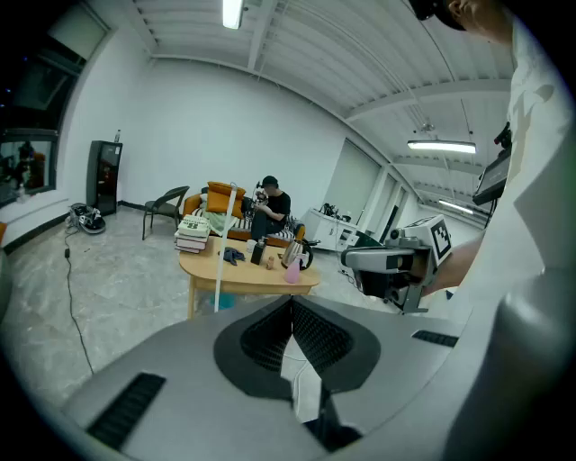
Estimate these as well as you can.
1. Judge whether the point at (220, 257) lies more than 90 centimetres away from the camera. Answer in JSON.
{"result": false}
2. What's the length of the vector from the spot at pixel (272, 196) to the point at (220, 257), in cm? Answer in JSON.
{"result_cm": 141}
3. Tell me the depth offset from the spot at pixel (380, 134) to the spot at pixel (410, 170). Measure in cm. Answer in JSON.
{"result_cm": 69}
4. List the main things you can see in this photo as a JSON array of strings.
["wooden table", "stack of books", "chair", "orange sofa", "seated person in a cap", "white pole", "pink object", "black cabinet", "window", "ceiling lights", "handheld gripper", "power cable"]
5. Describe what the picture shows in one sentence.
A wide-angle view over a gripper shows a white-walled room with a wooden table holding books and other items, a person in a black cap sitting on an orange sofa behind it, and someone in white close by on the right holding another gripper device.
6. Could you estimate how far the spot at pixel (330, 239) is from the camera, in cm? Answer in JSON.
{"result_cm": 260}
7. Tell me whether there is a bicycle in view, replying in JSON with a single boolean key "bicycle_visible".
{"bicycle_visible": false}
